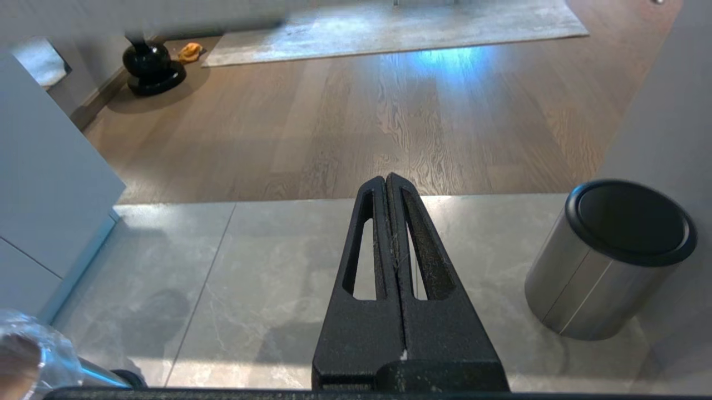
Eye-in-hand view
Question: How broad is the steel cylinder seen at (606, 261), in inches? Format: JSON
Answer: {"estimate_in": 9.2}

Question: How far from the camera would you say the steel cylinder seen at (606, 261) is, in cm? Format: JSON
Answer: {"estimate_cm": 60.7}

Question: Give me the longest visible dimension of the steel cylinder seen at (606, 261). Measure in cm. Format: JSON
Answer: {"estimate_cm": 35.4}

